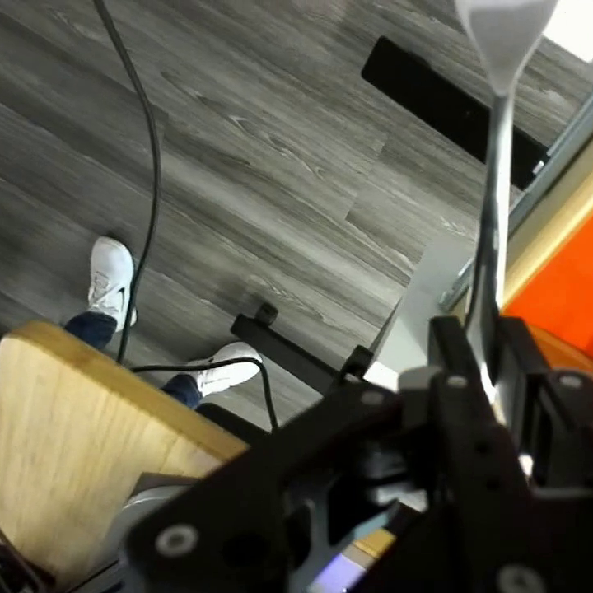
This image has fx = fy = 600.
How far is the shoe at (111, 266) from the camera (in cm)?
166.6
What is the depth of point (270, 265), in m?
1.490
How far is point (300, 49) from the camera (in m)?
1.159
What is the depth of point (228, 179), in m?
1.378
